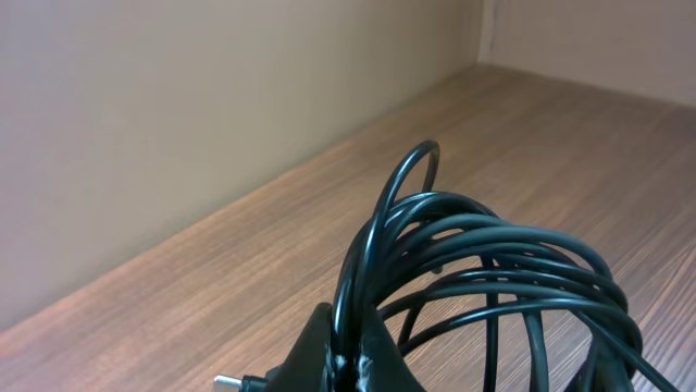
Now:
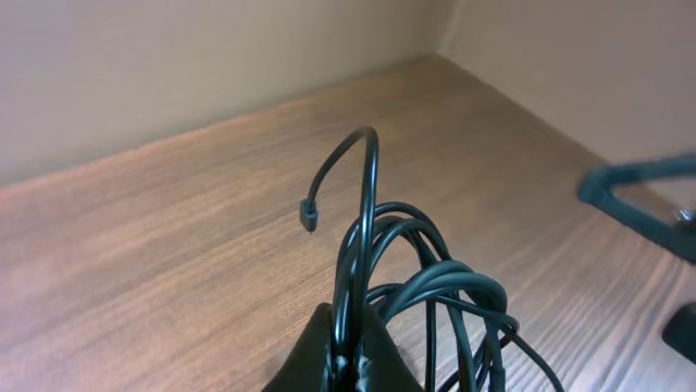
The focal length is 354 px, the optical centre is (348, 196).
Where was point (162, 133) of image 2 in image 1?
[221, 203]
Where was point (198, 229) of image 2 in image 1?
[260, 288]
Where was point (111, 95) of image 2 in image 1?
[168, 177]
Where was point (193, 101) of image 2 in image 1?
[242, 167]
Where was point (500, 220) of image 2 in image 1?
[602, 214]
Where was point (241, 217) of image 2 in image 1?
[301, 268]
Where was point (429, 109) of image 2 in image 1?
[482, 117]
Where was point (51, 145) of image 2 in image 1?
[126, 234]
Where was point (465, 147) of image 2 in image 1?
[535, 144]
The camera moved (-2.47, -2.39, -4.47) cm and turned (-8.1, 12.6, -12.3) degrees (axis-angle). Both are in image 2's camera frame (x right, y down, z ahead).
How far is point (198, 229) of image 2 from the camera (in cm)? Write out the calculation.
Same point in image 1: (260, 288)
Lens distortion: small
Without the rotation = (260, 288) rotated by (8.1, -12.6, 12.3) degrees = (161, 211)
Parallax in x = 161 - 198 = -37 px
Pixels from centre = 161 - 348 = -187 px
Depth = (focal length · move right - pixels from centre · move ahead) / parallax = (354 · (-2.47) - (-187) · (-4.47)) / (-37) = (-874.38 - 835.89) / (-37) = -1710.27 / (-37) = 46.2 cm
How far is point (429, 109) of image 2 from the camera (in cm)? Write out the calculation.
Same point in image 1: (482, 117)
Lens distortion: small
Without the rotation = (482, 117) rotated by (8.1, -12.6, 12.3) degrees = (421, 91)
Parallax in y = 91 - 109 = -18 px
Pixels from centre = 91 - 196 = -105 px
Depth = (focal length · move down - pixels from centre · move ahead) / parallax = (354 · (-2.39) - (-105) · (-4.47)) / (-18) = (-846.06 - 469.35) / (-18) = -1315.41 / (-18) = 73.1 cm
